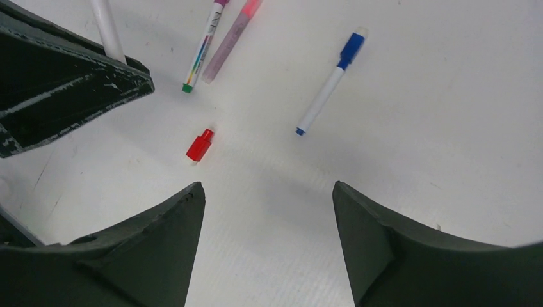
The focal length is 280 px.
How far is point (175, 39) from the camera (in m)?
0.306
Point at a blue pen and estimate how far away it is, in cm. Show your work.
Pixel: (358, 36)
Edges: (299, 134), (364, 28)
Span in pixels = √((364 - 299)² + (134 - 28)²) = 124 px
Real span ≈ 11.6 cm
Depth = focal length × real span / span in pixels = 280 × 11.6 / 124 = 26.2 cm
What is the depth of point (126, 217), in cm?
30.0
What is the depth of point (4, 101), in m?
0.131
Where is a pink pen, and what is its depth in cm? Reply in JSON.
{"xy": [212, 71], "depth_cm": 28.2}
